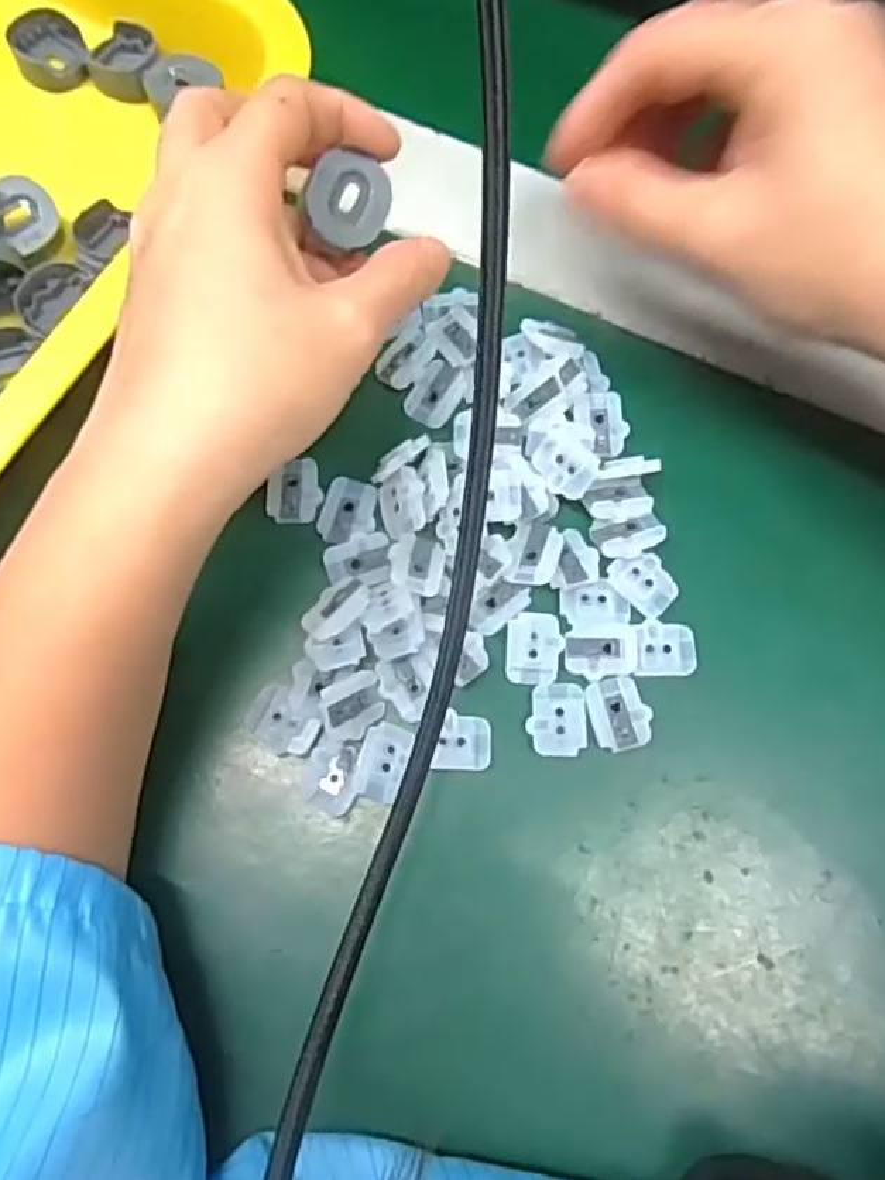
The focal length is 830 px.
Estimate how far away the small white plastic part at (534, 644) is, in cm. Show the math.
Edge pixels: (534, 612), (534, 685)
Physical span ≈ 2.2 cm
Span in the image = 685 − 612 = 73 px
Distance = focal length × physical span / span in the image = 830 × 2.2 / 73 = 25.0 cm
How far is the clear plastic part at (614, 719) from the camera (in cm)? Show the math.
Edge pixels: (617, 676), (617, 753)
Physical span ≈ 2.3 cm
Span in the image = 753 − 676 = 77 px
Distance = focal length × physical span / span in the image = 830 × 2.3 / 77 = 24.8 cm
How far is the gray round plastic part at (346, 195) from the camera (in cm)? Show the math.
Edge pixels: (344, 149), (344, 253)
Physical span ≈ 3.1 cm
Span in the image = 253 − 149 = 104 px
Distance = focal length × physical span / span in the image = 830 × 3.1 / 104 = 24.7 cm
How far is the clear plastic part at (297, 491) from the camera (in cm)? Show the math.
Edge pixels: (295, 459), (295, 525)
Physical span ≈ 2.1 cm
Span in the image = 525 − 459 = 66 px
Distance = focal length × physical span / span in the image = 830 × 2.1 / 66 = 26.4 cm
